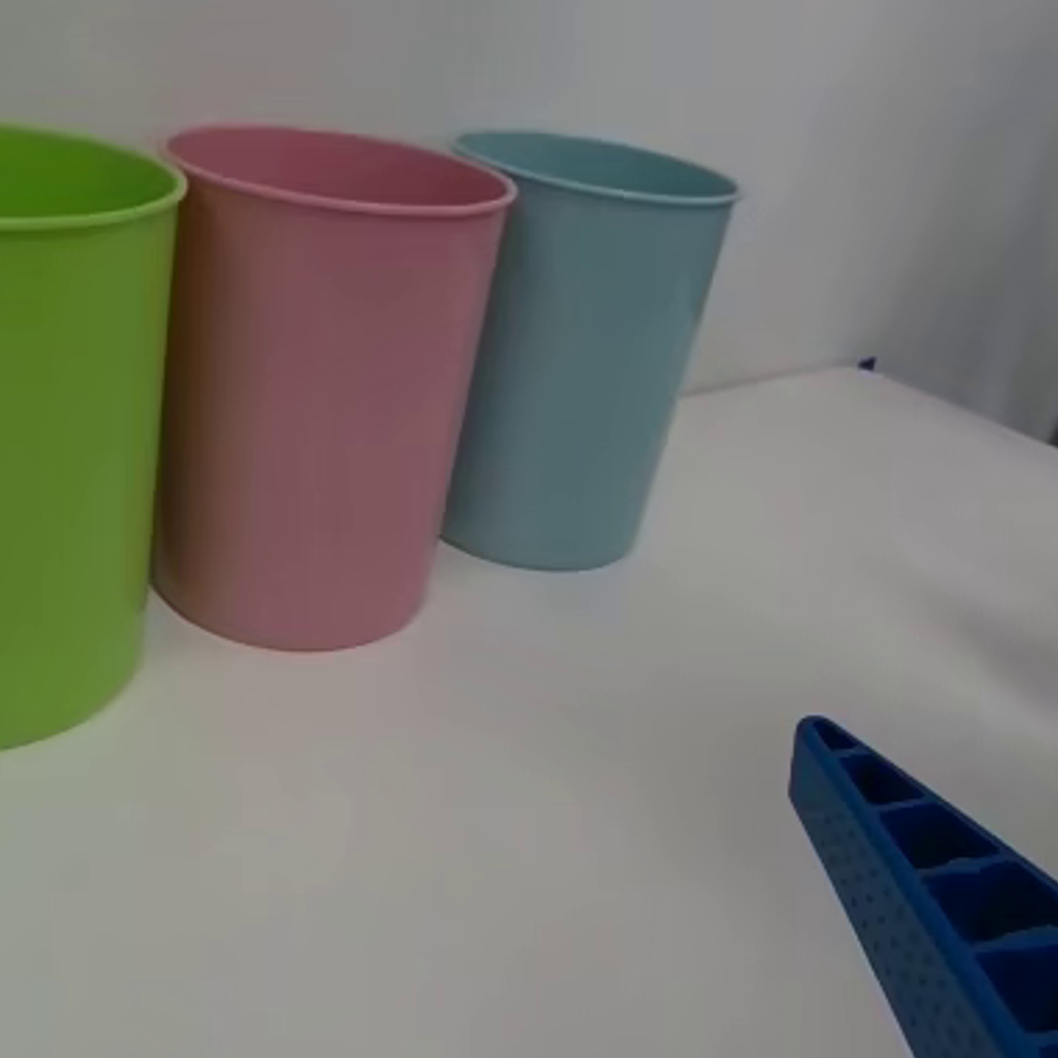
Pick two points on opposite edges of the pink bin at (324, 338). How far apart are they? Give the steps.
Physical span ~ 26.7 cm
Opposite edges: (326, 646), (342, 134)
Apparent span = sqrt((342 - 326)**2 + (646 - 134)**2) = 512 px
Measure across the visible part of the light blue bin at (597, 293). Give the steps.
Physical span ~ 26.4 cm
Opposite edges: (563, 570), (599, 142)
Apparent span = sqrt((599 - 563)**2 + (570 - 142)**2) = 430 px
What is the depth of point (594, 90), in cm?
72.7
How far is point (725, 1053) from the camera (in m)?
0.36
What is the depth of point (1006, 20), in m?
0.99
